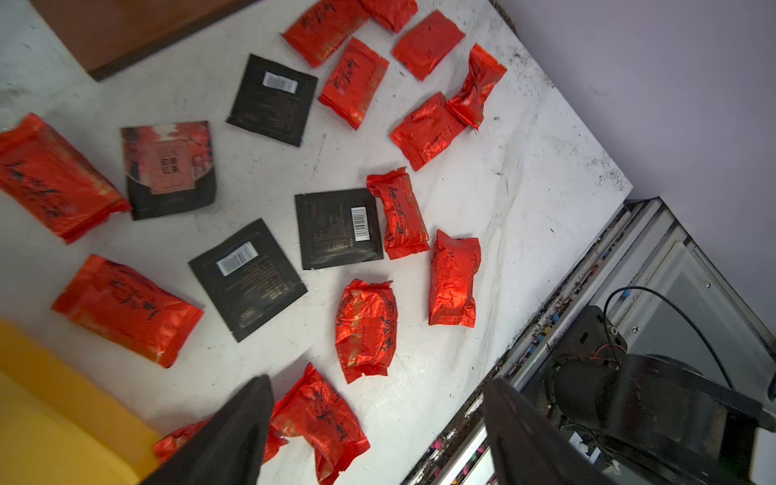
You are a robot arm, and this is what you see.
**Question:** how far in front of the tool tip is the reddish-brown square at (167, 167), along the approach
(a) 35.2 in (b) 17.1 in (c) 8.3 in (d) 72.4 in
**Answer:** c

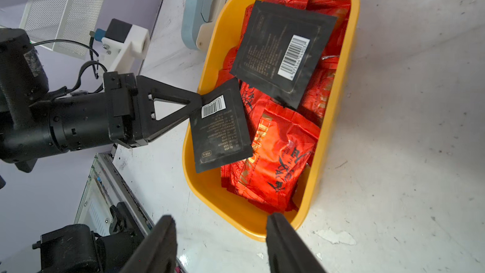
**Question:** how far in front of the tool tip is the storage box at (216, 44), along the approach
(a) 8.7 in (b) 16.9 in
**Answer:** a

